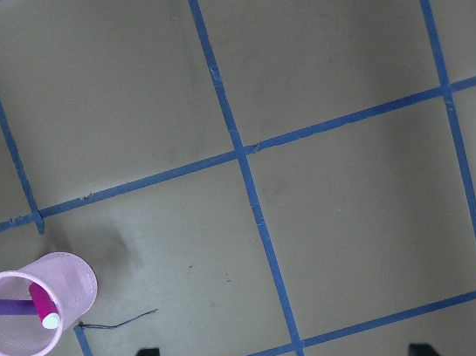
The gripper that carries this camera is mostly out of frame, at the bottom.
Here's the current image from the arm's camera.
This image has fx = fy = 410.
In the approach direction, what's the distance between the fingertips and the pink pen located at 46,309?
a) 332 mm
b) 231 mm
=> b
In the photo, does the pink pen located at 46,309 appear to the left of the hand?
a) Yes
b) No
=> a
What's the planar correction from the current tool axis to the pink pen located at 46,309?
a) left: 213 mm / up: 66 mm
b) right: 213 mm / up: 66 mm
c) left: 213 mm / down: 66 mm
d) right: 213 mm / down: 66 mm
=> c
